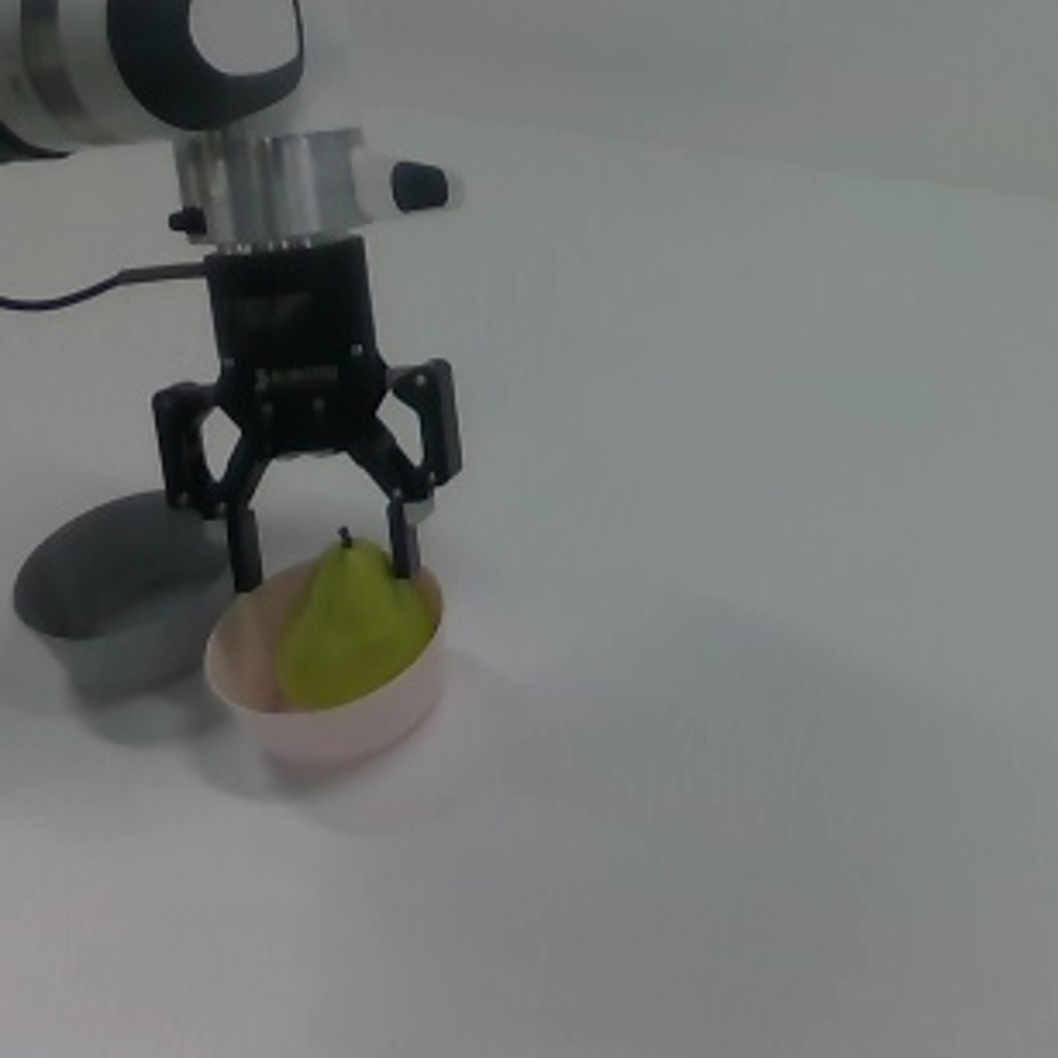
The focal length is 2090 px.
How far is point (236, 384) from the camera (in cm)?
101.6
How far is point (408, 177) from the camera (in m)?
1.022
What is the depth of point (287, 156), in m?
0.971
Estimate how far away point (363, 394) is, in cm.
101.0
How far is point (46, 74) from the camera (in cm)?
88.3
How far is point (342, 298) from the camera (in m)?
0.998
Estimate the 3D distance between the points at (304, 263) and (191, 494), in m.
0.137
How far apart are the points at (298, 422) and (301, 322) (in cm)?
5.8
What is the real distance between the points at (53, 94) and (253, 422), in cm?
19.8
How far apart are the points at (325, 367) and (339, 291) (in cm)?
4.1
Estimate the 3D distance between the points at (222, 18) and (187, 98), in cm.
3.8
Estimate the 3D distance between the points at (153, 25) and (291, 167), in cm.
11.6
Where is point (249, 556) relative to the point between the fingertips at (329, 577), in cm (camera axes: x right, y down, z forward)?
-3.9, -1.0, 0.0
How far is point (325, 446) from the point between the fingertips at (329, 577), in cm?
7.0
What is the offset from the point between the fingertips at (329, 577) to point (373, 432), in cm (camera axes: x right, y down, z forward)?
2.2, -7.2, 0.0
